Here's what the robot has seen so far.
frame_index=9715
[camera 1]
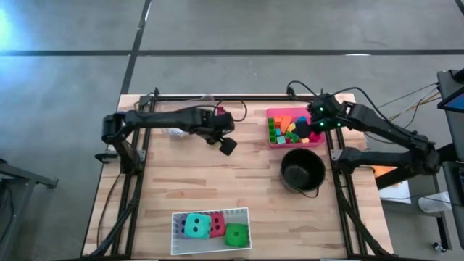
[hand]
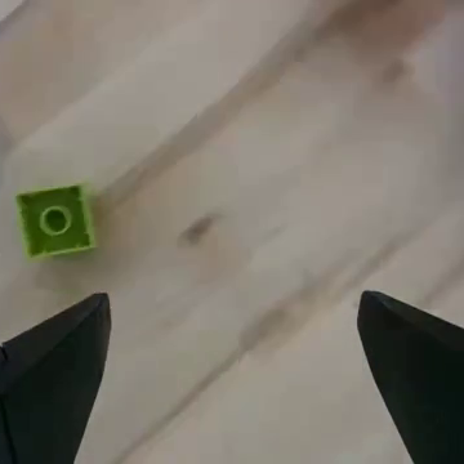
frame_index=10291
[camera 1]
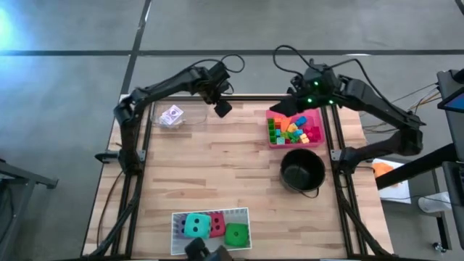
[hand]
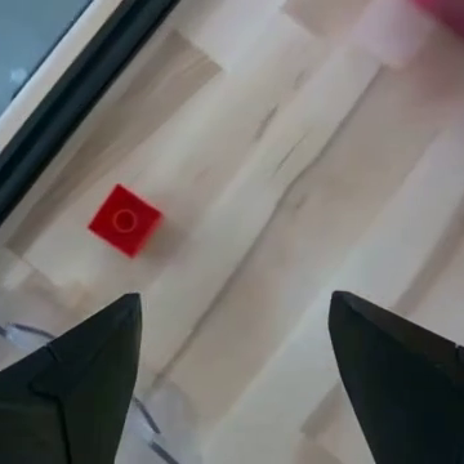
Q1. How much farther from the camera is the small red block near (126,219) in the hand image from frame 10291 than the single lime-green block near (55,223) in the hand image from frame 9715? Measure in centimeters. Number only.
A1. 4.2

